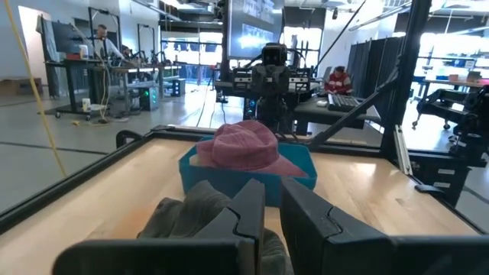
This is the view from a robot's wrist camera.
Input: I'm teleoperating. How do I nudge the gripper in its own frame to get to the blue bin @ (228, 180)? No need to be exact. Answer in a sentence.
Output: Move 4cm left, 16cm down and 29cm forward.
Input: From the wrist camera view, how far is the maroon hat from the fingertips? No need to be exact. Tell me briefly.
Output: Estimated at 32cm.
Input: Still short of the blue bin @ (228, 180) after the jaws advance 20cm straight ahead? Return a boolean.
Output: true
